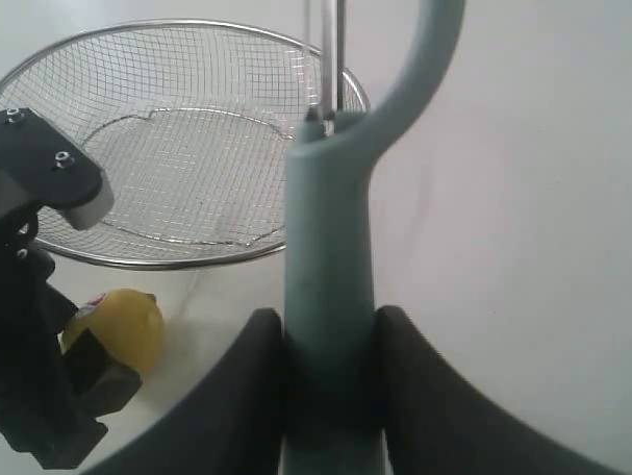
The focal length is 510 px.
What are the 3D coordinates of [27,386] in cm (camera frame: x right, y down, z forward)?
(-11.5, 5.9, 21.0)

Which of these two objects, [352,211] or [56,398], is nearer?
[352,211]

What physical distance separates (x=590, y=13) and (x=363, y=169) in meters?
0.459

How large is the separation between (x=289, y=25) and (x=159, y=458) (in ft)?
1.592

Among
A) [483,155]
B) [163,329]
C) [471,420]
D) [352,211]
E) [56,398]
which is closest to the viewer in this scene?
[471,420]

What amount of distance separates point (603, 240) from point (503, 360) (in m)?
0.113

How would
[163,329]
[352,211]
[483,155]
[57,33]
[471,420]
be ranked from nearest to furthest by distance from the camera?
[471,420] < [352,211] < [163,329] < [483,155] < [57,33]

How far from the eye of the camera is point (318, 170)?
0.332ft

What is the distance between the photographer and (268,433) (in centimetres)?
9.7

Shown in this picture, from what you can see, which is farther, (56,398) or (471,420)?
(56,398)

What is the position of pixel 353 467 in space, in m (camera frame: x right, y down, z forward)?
(0.007, 0.045, 0.103)

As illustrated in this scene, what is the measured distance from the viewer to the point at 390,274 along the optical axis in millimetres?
361

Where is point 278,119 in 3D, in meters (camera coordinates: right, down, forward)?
(-0.032, -0.101, 0.436)

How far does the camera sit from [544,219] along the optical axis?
366 millimetres

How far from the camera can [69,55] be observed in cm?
45.1

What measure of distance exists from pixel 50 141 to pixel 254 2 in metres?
0.376

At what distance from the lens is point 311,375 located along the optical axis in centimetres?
10.3

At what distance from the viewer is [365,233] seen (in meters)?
0.106

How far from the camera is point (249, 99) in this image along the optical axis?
17.56 inches

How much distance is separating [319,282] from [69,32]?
0.550m

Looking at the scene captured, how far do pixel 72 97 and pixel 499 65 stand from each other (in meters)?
0.379

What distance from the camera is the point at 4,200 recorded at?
18.6cm

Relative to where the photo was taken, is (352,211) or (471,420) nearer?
(471,420)
